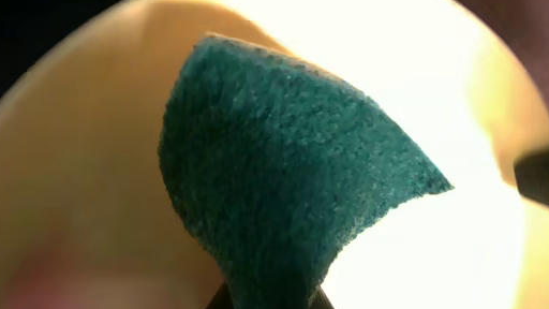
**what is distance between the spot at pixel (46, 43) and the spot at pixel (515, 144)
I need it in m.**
0.150m

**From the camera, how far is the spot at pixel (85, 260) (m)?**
0.104m

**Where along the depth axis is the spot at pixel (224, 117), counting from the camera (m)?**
0.076m

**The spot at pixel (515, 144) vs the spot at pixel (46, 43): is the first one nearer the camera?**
no

